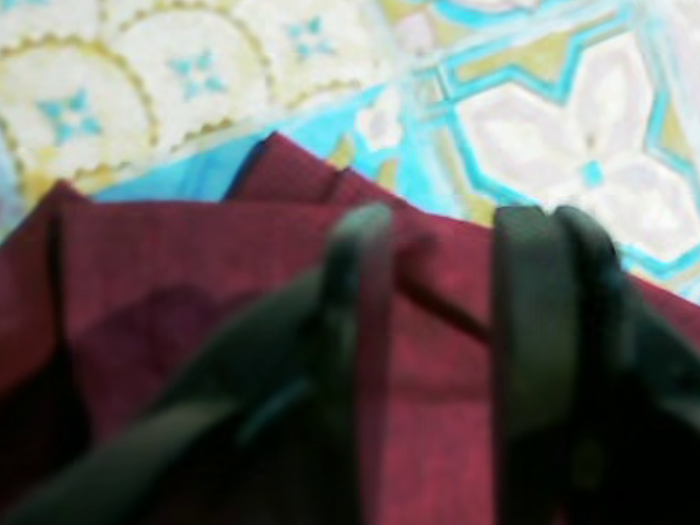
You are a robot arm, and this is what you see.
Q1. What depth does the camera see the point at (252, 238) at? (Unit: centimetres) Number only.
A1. 17.6

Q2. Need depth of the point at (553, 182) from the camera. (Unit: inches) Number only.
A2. 8.4

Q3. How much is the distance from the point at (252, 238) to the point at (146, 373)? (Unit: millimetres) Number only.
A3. 35

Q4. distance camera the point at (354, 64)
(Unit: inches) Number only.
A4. 7.9

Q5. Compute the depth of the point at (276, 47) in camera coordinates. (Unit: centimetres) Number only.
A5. 19.5

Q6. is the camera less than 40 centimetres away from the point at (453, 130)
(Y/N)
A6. Y

